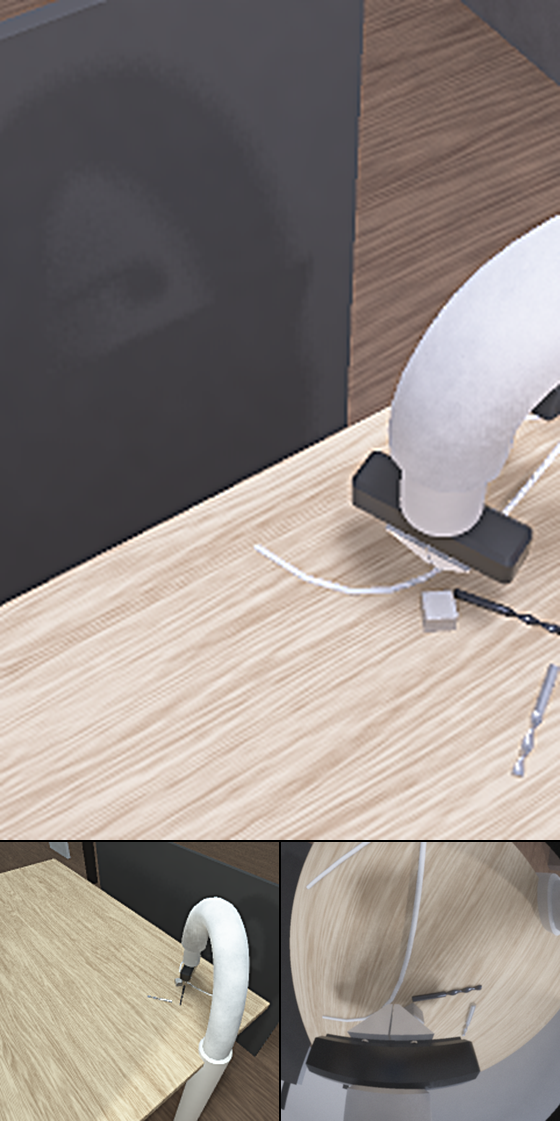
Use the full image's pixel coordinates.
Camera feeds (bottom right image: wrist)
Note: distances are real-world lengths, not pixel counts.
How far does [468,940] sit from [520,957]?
9.4cm

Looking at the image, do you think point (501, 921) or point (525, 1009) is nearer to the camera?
point (501, 921)

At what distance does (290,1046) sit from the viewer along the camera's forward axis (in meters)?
0.400

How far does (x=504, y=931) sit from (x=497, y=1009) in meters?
0.133

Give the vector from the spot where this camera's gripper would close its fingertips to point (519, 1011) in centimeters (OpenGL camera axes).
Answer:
(24.9, -4.1, -8.9)

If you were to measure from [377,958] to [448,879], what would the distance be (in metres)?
0.095

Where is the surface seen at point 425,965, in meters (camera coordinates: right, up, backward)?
(0.005, 0.015, -0.120)

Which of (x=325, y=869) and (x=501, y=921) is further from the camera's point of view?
(x=501, y=921)

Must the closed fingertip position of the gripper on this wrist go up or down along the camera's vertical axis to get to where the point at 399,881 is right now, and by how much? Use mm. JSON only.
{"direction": "up", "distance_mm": 102}

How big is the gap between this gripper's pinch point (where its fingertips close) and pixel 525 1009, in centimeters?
28.7

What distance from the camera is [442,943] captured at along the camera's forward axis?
0.355ft

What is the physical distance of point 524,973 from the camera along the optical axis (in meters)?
0.146

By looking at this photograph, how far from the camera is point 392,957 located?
0.110 m

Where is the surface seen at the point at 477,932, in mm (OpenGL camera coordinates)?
(57, 47, -105)

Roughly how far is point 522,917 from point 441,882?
0.341 ft

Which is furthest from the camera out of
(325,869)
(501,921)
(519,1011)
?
(519,1011)

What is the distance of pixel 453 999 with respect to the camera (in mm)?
151

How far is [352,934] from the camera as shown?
91mm

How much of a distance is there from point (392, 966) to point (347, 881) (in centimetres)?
9.0

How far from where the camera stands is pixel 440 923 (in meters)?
0.098

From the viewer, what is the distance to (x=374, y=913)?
8.5 cm

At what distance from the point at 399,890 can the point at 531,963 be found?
0.203 meters

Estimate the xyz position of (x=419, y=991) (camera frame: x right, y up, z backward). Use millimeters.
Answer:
(-1, -11, -137)

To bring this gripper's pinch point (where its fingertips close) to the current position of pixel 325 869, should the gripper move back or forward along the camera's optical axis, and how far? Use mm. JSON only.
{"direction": "back", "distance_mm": 71}

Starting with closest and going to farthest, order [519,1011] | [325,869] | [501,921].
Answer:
[325,869], [501,921], [519,1011]

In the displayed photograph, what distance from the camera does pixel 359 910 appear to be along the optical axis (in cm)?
8.1
